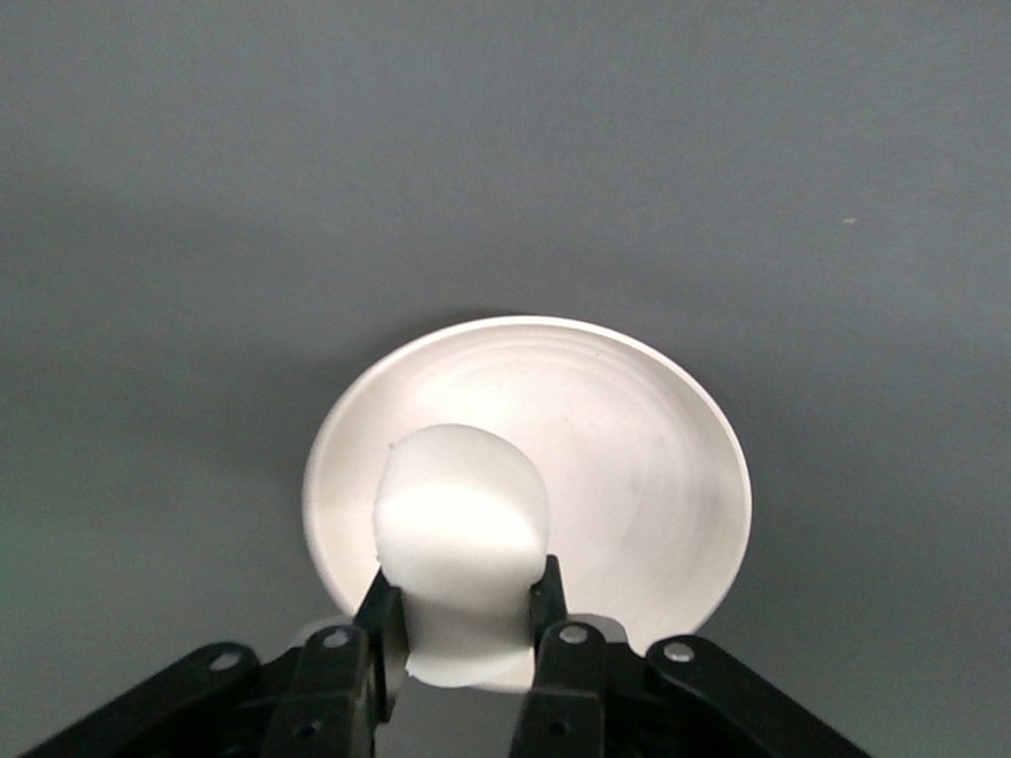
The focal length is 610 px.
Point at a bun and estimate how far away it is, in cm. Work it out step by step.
Location: (458, 514)
Opposite edges: (461, 425), (461, 686)
Span in pixels = 686 - 425 = 261 px
True span ~ 6.5 cm
Distance = focal length * true span / span in pixels = 610 * 6.5 / 261 = 15.2 cm
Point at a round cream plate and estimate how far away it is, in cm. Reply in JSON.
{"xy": [631, 458], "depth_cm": 28.2}
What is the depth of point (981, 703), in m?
0.340
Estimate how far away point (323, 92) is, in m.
0.236
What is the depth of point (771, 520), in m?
0.300
